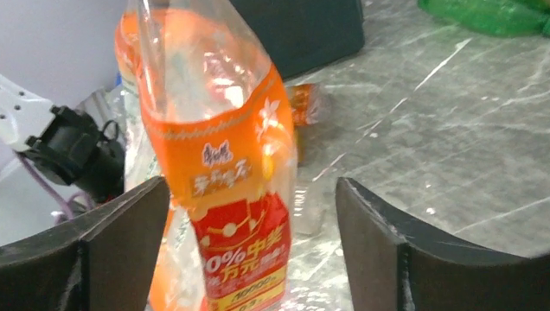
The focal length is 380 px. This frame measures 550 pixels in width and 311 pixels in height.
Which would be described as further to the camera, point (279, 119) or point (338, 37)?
point (338, 37)

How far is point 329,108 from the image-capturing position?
480 mm

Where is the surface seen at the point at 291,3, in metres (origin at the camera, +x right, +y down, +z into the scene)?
(0.020, -0.181, 0.440)

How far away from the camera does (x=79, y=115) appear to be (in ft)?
1.575

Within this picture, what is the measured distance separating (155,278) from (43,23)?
26.15 inches

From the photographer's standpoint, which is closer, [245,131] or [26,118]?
[245,131]

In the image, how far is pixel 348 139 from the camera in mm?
445

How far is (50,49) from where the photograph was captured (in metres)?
0.684

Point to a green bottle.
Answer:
(490, 6)

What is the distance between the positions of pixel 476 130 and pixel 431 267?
37.1cm

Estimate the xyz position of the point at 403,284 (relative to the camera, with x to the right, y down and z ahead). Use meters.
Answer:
(0.026, 0.027, 0.079)

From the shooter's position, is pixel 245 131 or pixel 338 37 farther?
pixel 338 37

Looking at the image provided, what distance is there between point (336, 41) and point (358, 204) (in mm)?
418

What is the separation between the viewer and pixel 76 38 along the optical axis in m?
0.696

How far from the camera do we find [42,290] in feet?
0.223

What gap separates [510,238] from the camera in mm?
320

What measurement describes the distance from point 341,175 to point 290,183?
28.7 centimetres

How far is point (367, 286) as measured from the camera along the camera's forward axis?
106 millimetres
